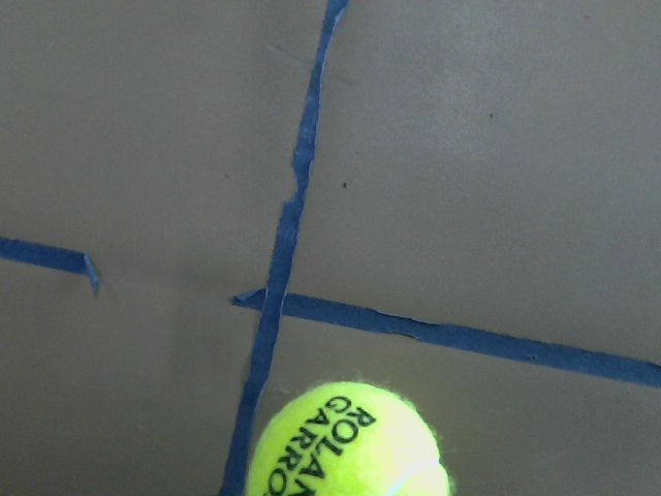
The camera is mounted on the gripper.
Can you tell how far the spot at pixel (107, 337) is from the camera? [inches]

8.6

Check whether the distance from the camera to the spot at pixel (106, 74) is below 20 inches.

yes

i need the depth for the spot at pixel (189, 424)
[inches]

8.3

